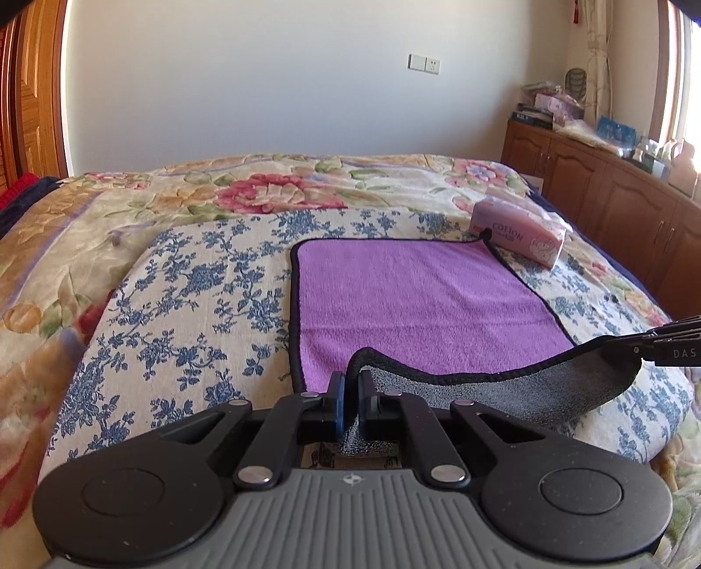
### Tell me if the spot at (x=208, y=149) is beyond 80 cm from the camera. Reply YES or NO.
YES

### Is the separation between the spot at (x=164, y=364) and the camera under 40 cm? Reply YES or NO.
YES

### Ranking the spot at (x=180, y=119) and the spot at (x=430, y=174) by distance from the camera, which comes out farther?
the spot at (x=180, y=119)

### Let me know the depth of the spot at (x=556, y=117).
124.7 cm

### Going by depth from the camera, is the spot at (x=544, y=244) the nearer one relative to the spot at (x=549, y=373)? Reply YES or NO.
NO

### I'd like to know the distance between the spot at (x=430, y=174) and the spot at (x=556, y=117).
113.6 cm

